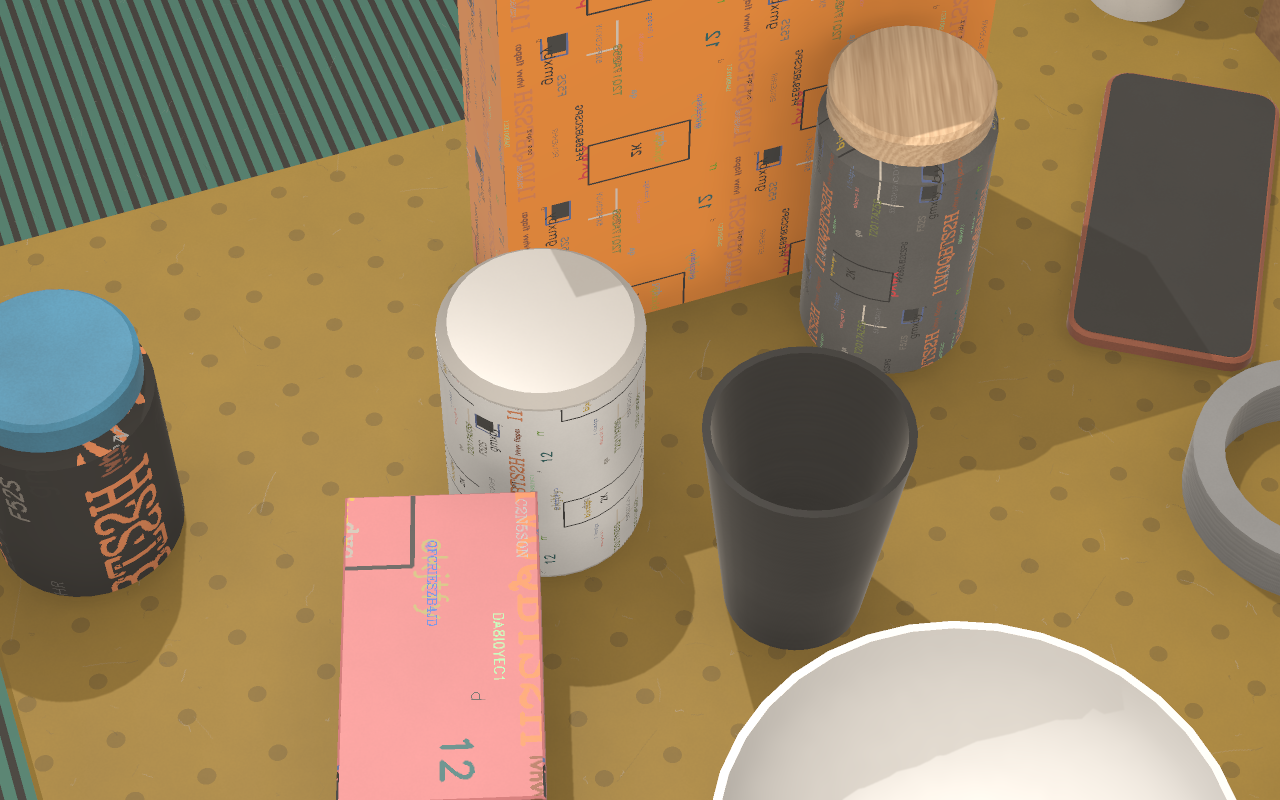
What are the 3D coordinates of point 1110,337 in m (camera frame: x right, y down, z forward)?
(0.190, -0.025, 0.993)

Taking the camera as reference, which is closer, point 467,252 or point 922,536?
point 922,536

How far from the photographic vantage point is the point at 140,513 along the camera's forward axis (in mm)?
892

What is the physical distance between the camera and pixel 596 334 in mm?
858

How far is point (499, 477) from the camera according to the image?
2.881 ft

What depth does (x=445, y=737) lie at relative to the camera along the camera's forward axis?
2.615ft

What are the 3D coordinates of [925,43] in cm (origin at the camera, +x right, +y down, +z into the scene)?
(10.6, -13.2, 91.3)

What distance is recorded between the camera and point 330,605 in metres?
0.918

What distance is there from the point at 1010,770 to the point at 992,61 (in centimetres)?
37.1

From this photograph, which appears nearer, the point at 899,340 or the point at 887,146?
the point at 887,146

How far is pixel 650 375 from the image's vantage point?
98.8 cm

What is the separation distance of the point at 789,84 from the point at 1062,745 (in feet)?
0.876

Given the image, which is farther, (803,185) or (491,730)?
(803,185)

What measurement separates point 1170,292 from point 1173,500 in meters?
0.100

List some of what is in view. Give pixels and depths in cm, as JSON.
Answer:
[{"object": "phone", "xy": [1176, 223], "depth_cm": 103.1}, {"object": "jar", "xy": [898, 196], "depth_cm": 90.1}]

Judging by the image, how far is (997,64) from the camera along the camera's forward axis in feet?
3.609

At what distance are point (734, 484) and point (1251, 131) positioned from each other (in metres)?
0.360

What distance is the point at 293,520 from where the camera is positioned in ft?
3.090
